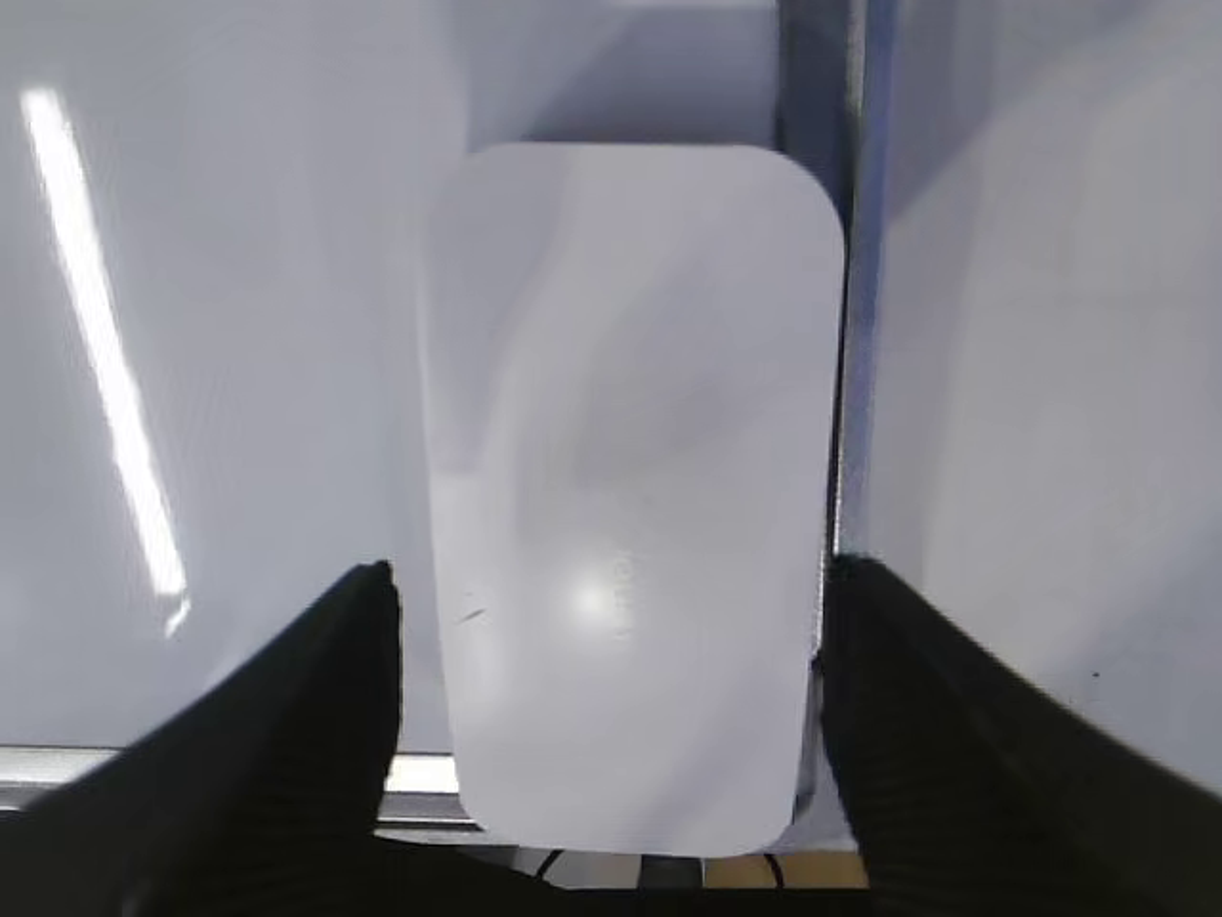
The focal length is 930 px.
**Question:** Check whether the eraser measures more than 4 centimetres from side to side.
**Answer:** yes

